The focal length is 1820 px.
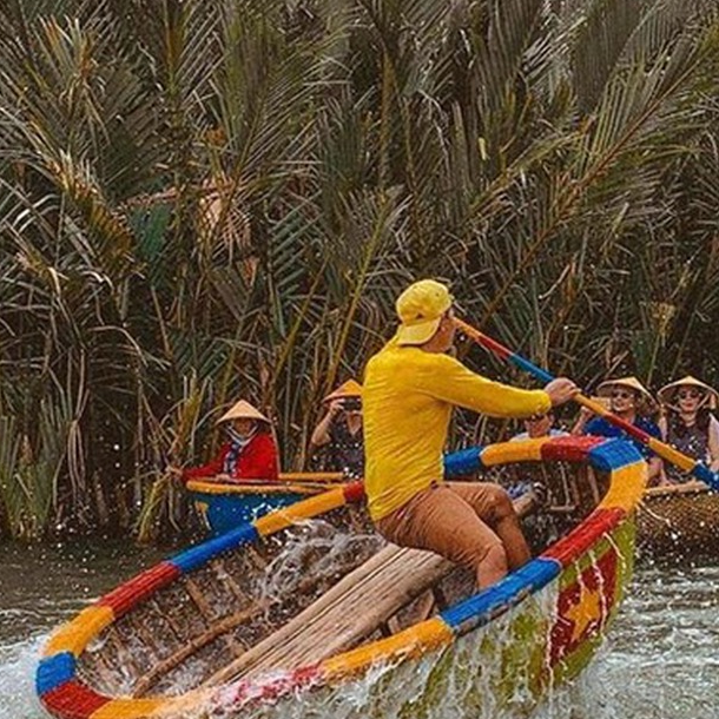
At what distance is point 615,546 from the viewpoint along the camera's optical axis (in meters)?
6.91

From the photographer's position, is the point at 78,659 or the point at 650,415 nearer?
the point at 78,659

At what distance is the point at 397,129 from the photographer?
12493 millimetres

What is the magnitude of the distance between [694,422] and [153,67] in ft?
14.6

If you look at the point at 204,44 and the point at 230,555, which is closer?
the point at 230,555

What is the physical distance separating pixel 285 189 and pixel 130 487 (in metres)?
2.40

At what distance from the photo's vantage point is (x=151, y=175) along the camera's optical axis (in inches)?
483

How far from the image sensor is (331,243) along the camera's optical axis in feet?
40.0

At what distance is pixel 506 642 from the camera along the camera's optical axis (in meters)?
6.42

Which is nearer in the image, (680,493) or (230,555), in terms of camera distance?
(230,555)

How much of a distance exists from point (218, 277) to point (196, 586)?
459 cm

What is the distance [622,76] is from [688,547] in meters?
3.39

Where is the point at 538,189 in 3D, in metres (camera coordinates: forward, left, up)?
(12.62, -1.24, 1.18)

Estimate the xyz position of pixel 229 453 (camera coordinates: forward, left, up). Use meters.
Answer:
(11.90, 0.85, -0.61)

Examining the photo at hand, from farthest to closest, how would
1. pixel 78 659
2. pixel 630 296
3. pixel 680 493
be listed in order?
pixel 630 296 → pixel 680 493 → pixel 78 659

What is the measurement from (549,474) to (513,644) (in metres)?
2.08

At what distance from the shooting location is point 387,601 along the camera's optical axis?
24.8 feet

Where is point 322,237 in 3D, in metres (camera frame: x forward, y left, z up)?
(12.55, 0.26, 0.84)

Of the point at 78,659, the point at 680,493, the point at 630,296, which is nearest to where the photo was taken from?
the point at 78,659

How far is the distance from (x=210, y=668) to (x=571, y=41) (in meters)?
6.74

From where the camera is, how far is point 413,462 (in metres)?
7.18

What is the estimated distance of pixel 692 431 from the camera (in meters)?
12.5

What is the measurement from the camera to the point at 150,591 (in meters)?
7.80
